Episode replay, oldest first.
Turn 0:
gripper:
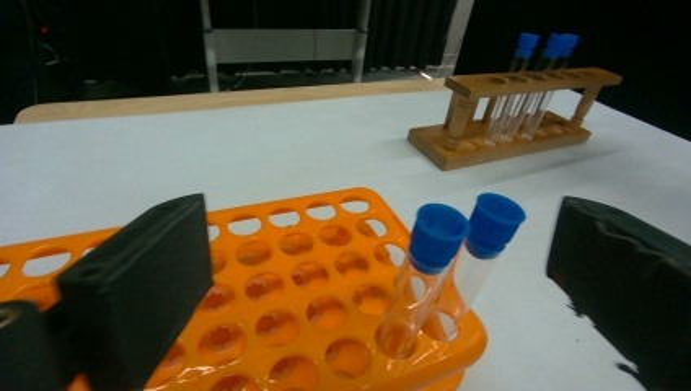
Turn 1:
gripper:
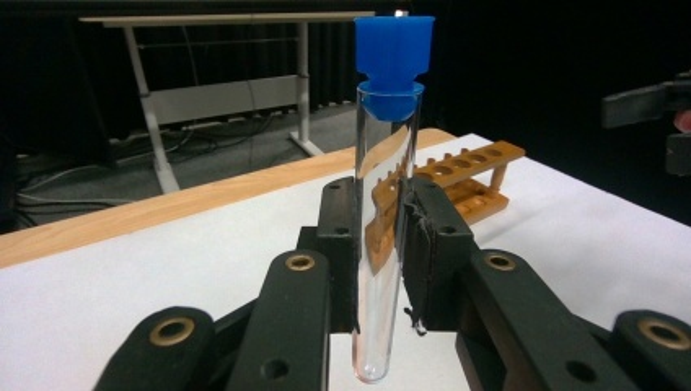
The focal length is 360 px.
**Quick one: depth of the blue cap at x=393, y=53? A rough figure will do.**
6 centimeters

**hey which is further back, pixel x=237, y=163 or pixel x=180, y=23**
pixel x=237, y=163

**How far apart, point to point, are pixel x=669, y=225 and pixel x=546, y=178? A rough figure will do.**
16 centimeters

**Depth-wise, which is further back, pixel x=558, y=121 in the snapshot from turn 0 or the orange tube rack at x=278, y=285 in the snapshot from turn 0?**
pixel x=558, y=121 in the snapshot from turn 0

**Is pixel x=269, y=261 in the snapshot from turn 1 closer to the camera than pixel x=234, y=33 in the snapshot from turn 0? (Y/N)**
Y

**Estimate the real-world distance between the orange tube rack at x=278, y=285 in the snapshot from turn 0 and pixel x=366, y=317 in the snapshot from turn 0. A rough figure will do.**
4 centimeters

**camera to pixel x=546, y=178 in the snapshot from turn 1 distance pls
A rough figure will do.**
56 centimeters

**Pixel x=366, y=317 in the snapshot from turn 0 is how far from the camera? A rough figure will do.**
16 centimeters

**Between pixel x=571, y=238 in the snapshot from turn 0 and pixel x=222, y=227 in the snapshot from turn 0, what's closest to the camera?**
pixel x=571, y=238 in the snapshot from turn 0

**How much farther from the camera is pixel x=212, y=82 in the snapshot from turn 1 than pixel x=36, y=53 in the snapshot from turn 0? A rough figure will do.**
84 centimeters

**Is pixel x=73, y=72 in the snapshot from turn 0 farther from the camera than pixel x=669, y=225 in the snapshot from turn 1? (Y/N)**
Y

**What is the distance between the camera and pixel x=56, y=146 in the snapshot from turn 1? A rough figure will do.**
154 centimeters

